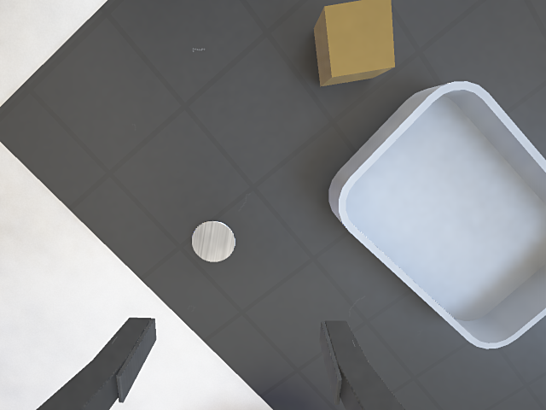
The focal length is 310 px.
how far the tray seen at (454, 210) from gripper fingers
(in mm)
131 mm
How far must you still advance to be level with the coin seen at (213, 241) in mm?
45 mm
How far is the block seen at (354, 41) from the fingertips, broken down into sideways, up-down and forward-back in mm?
Right: 49 mm, up: 119 mm and forward: 21 mm
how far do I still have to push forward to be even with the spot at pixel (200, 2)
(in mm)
48 mm
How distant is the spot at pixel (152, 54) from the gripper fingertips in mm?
136 mm
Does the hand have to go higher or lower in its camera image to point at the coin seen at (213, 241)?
Up
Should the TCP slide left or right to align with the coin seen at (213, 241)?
Left
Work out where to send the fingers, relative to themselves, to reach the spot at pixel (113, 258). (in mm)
Left: 75 mm, up: 13 mm and forward: 47 mm
